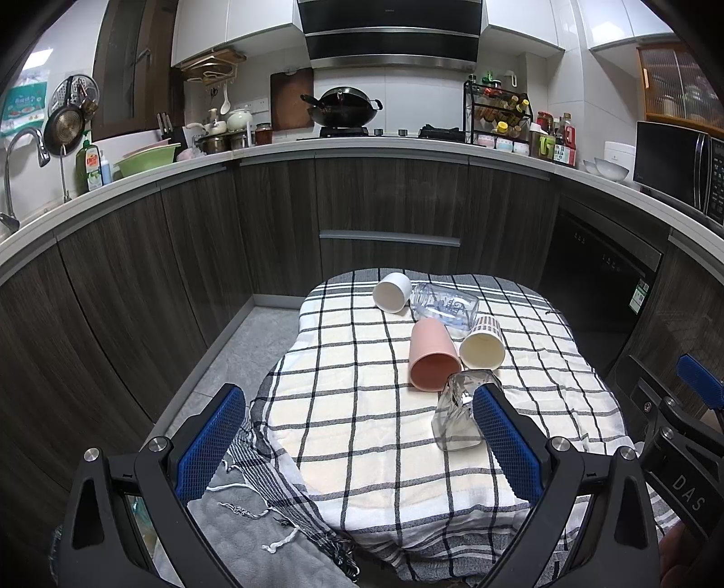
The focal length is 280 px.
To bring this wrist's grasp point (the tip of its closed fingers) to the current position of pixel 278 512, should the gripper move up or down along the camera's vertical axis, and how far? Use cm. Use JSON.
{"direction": "down", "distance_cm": 15.7}

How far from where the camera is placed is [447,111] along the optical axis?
1.200 meters

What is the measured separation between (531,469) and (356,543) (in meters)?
0.285

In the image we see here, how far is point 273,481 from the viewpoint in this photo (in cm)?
23.7

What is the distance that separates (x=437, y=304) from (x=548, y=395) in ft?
0.923

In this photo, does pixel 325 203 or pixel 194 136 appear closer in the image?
pixel 325 203

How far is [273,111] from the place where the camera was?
51.29 inches

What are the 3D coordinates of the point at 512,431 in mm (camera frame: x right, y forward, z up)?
(51, 75, -41)

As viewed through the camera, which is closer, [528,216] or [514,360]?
[514,360]

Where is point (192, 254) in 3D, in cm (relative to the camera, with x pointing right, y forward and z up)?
(-61.0, 87.4, 19.2)

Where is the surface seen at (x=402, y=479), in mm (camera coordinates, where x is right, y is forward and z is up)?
(49, 271, -196)

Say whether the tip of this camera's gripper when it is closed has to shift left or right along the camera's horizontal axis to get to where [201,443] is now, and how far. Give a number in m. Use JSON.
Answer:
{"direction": "left", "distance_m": 0.048}

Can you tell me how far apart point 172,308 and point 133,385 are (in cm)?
30.0

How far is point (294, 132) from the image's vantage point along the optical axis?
1.373 meters

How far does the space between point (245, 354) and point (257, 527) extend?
1050mm

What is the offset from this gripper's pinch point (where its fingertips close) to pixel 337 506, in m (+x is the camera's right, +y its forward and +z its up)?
(-0.023, 0.113, -0.180)

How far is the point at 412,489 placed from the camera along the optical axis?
10.18 inches

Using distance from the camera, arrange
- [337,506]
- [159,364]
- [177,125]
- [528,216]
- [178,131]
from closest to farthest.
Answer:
[337,506], [159,364], [528,216], [178,131], [177,125]

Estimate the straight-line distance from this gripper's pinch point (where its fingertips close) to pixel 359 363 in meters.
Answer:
0.309

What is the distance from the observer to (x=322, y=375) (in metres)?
0.412

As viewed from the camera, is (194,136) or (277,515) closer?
(277,515)

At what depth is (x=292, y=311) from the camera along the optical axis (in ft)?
4.644

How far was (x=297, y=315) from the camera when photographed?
4.556 feet

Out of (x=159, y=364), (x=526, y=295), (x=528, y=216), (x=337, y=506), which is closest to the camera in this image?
(x=337, y=506)

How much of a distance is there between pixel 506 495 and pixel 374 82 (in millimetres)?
1738

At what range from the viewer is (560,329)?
0.489 metres

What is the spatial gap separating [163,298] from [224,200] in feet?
1.668
